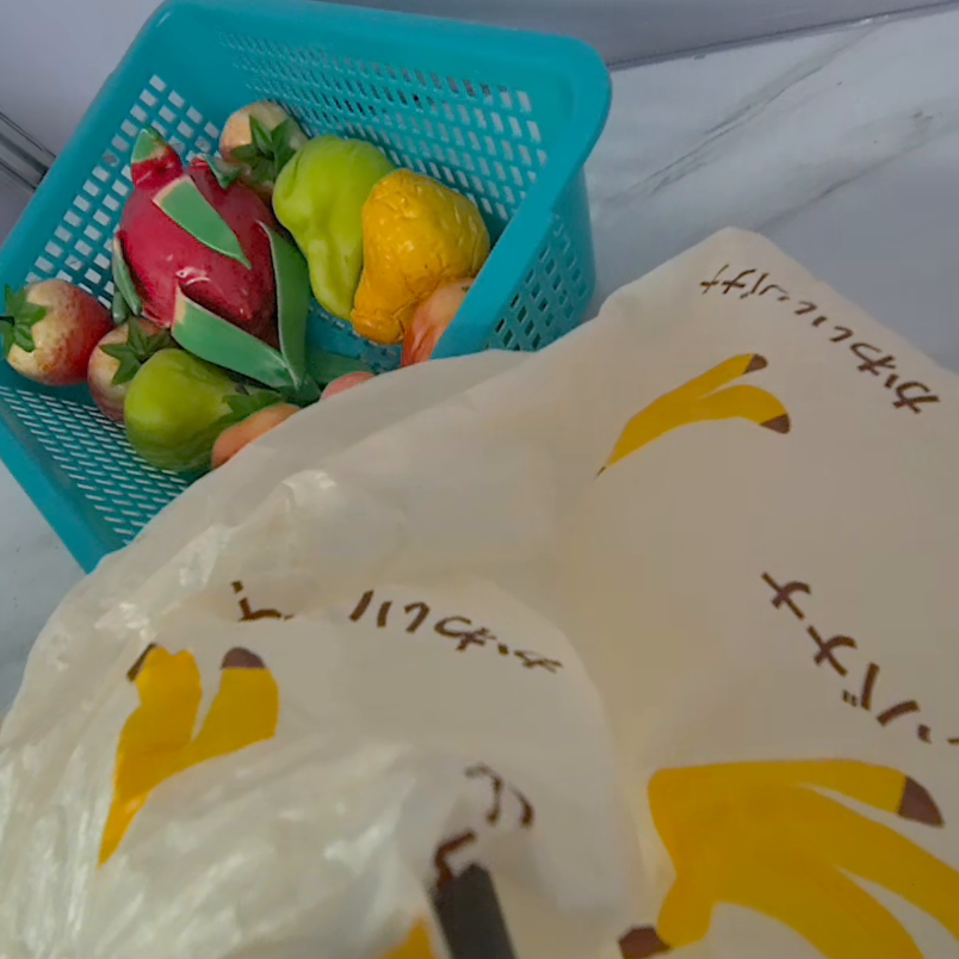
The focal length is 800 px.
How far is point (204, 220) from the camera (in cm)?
41.9
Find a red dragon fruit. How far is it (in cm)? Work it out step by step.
Position in the image: (191, 241)
Edge pixels: (121, 223), (272, 247)
Size in pixels = √((272 - 121)² + (247 - 223)²) = 153 px
Real size ≈ 8.5 cm
Depth = focal length × real size / size in pixels = 800 × 8.5 / 153 = 44.4 cm
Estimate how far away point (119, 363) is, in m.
0.47
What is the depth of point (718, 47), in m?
0.39
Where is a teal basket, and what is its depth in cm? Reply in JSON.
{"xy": [484, 106], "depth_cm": 34.0}
